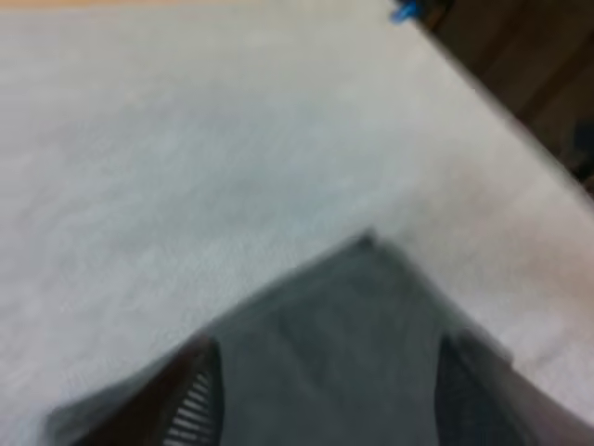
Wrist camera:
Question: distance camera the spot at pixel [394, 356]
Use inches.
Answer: Roughly 14.9 inches.

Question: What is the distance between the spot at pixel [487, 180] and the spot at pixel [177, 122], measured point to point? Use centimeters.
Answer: Roughly 29.8 centimeters.

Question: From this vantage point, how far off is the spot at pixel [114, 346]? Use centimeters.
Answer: Roughly 31.2 centimeters.

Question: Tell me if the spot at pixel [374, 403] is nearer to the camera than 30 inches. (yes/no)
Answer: Yes.

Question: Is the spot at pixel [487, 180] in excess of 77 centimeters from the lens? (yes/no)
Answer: No.

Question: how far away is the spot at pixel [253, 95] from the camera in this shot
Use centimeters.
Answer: Roughly 48.8 centimeters.

